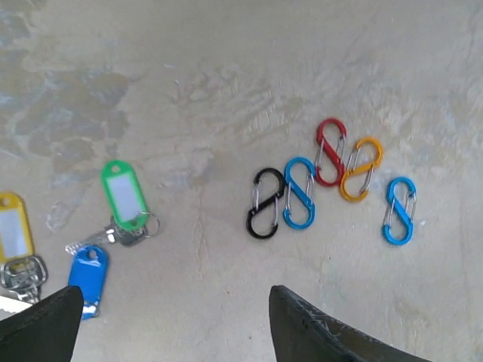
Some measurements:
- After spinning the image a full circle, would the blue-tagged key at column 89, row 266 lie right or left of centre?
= left
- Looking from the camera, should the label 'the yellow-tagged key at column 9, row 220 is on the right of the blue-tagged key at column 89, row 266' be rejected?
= yes
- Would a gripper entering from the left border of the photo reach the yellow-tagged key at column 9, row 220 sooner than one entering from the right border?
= yes
